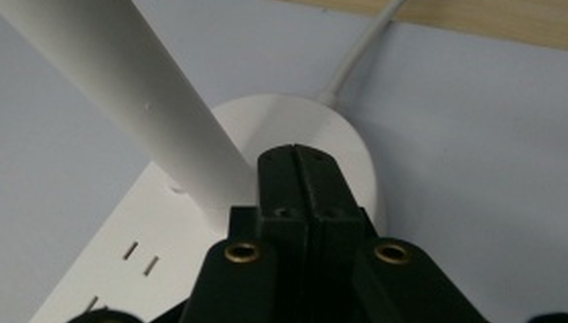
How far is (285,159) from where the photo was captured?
0.316 ft

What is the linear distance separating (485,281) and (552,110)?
0.073m

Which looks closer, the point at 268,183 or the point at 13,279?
the point at 268,183

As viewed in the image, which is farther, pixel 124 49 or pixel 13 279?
pixel 13 279

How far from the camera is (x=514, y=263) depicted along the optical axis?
0.154 metres

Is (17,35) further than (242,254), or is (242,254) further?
(17,35)

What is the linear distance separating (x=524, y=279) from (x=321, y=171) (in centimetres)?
9.9

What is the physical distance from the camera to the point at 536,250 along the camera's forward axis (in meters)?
0.153

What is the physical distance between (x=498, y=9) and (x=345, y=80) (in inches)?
3.65

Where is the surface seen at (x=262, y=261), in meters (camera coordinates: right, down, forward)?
(-0.003, 0.015, 0.066)

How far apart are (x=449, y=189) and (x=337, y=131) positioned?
48 millimetres

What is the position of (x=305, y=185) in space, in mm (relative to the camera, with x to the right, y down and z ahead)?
(4, 5, 86)

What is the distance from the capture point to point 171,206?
0.170 m

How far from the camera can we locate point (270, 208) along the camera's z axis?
7.7 centimetres

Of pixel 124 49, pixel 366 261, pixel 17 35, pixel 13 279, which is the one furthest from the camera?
pixel 17 35

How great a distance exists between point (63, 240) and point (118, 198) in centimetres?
3.5

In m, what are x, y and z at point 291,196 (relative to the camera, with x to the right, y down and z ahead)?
(0.001, 0.006, 0.081)

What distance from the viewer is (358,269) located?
7.0 cm

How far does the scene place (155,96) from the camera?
0.101m

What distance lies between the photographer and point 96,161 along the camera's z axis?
0.239m

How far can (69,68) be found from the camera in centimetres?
8.9

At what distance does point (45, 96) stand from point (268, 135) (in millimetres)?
196

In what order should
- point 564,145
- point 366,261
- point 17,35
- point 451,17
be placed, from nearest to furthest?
1. point 366,261
2. point 564,145
3. point 451,17
4. point 17,35
